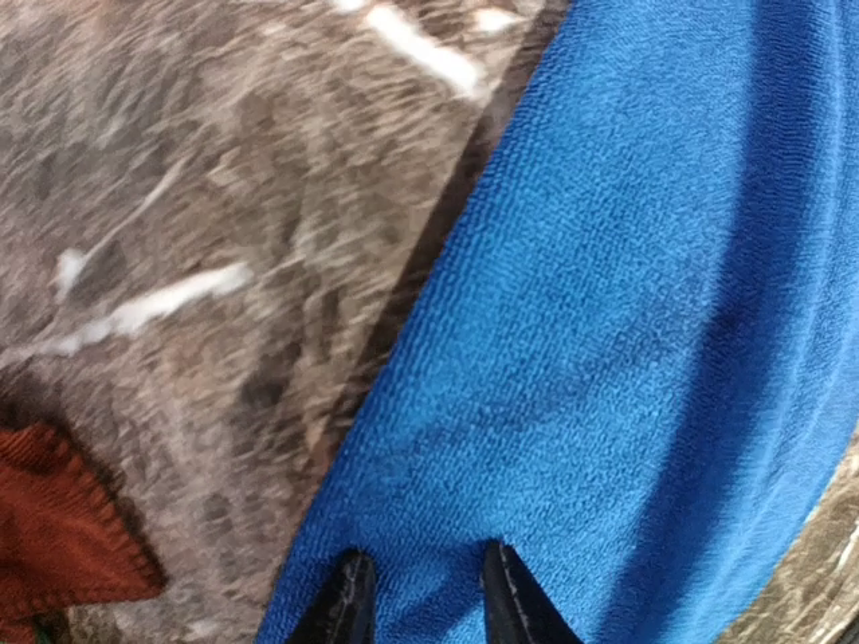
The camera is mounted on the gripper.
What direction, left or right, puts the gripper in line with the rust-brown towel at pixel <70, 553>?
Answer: left
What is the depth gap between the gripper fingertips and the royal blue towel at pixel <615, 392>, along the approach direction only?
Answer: roughly 9 millimeters
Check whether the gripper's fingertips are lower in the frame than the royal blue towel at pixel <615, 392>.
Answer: yes
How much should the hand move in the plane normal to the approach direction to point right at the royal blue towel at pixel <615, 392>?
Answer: right: 36 millimeters; up: 41 millimeters
